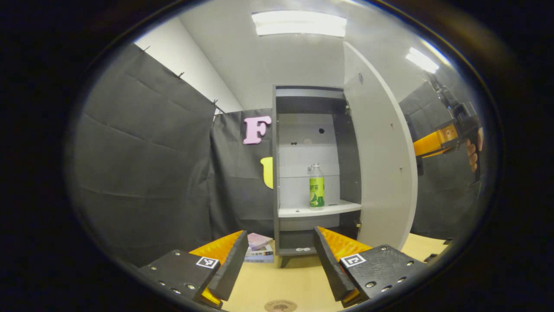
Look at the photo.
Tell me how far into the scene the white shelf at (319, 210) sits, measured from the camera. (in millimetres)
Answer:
499 mm.
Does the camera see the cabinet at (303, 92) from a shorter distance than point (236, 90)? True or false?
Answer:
True.
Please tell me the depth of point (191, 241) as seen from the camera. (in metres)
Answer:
0.708 m.
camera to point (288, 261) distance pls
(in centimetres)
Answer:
45.0 cm.
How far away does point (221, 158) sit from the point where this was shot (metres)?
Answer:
1.209 m.
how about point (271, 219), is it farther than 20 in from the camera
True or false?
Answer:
True.
